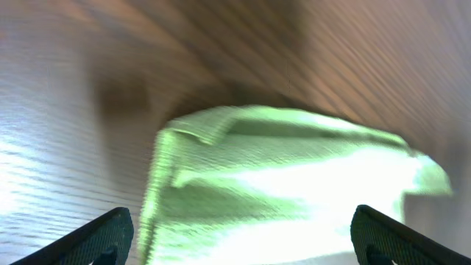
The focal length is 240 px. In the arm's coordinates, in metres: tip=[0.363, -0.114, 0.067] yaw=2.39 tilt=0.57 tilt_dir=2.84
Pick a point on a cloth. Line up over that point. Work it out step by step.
Cloth: pixel (267, 172)
Where the gripper would land: (183, 165)
Offset right in the image ≈ 0.064 m
Offset up in the image ≈ -0.016 m
Image right, in the arm's axes = (cos(yaw), sin(yaw)) = (cos(2.39), sin(2.39)) = (-0.731, 0.683)
Image up, in the arm's axes = (-sin(yaw), cos(yaw)) = (-0.683, -0.731)
Move = offset right × image right + offset up × image up = 0.064 × (-0.731, 0.683) + (-0.016) × (-0.683, -0.731) = (-0.036, 0.055) m
New position = tip + move = (0.363, -0.114) + (-0.036, 0.055) = (0.327, -0.059) m
Distance to move = √((-0.036)² + 0.055²) = 0.066 m
Lined up before moving (within 0.02 m)? 0.066 ≥ 0.02, so no
